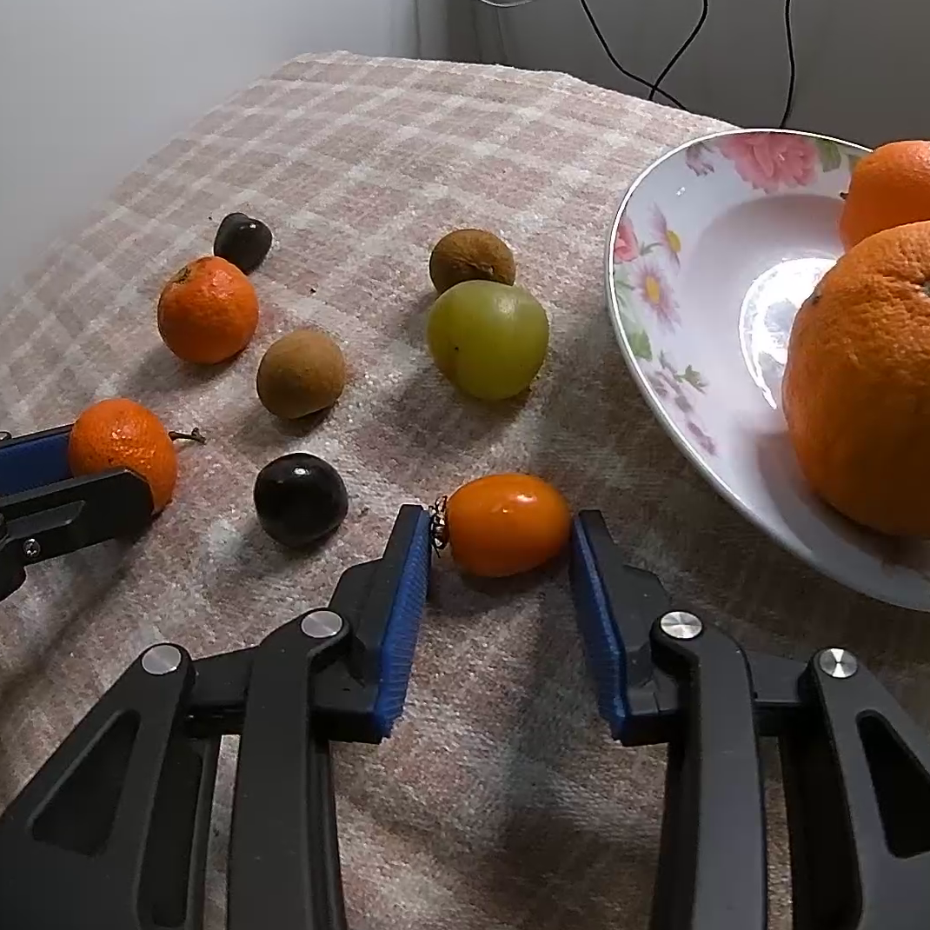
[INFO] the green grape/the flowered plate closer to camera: The green grape
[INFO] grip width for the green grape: 3.3 centimetres
